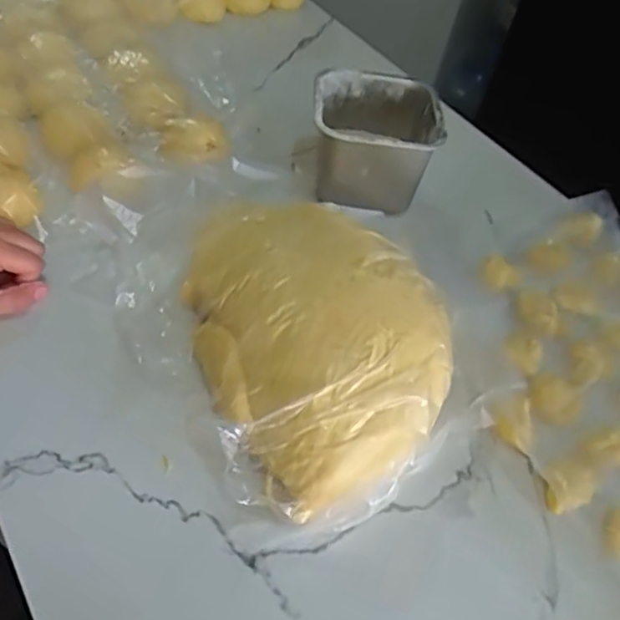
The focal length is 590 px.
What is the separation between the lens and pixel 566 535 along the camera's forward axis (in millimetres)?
390

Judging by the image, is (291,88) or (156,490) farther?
(291,88)

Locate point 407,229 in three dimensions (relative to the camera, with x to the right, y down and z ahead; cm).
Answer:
(9.3, -7.7, 56.5)

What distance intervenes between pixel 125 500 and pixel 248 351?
124 mm

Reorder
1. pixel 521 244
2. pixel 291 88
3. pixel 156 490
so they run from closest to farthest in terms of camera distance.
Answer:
pixel 156 490, pixel 521 244, pixel 291 88

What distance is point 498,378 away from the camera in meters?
0.452

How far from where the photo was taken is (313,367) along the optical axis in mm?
389

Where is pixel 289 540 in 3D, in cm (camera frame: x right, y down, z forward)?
(-1.3, 14.5, 37.5)

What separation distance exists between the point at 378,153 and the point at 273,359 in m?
0.225

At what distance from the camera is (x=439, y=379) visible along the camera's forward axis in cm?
41.5

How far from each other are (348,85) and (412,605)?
0.460m

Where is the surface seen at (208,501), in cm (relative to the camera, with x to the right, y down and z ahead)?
(-6.5, 12.4, 38.2)

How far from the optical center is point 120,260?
1.463ft

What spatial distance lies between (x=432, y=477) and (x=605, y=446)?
0.129 meters

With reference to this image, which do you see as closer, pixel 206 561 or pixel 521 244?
pixel 206 561

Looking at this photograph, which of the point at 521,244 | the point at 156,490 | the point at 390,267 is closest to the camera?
the point at 156,490

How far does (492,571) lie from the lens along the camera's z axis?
0.377 meters

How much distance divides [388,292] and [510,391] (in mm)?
117

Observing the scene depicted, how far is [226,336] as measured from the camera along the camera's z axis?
0.426m

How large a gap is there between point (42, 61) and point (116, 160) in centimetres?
17.3

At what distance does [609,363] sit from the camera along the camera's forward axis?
1.560 ft

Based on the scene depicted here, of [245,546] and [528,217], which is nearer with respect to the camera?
[245,546]

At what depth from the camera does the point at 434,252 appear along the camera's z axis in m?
0.546
